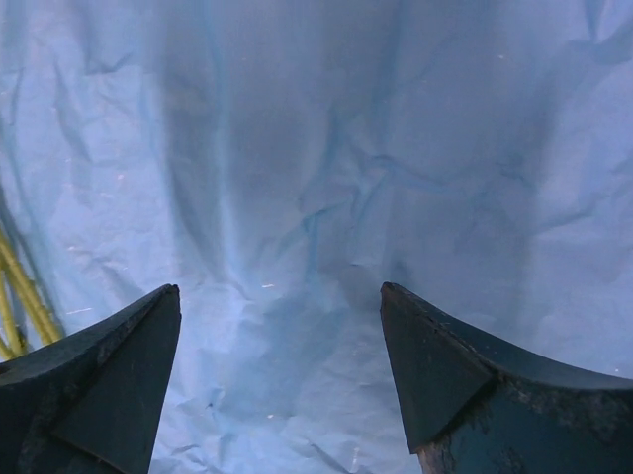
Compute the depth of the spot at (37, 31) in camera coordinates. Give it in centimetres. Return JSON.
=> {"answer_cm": 14.6}
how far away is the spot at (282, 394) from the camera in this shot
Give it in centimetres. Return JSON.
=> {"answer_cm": 17.9}
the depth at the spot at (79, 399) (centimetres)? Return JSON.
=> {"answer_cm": 7.3}
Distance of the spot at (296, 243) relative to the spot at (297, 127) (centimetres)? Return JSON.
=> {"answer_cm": 4.3}
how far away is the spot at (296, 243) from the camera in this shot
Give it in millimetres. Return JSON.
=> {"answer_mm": 163}
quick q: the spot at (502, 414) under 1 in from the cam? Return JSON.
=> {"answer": false}
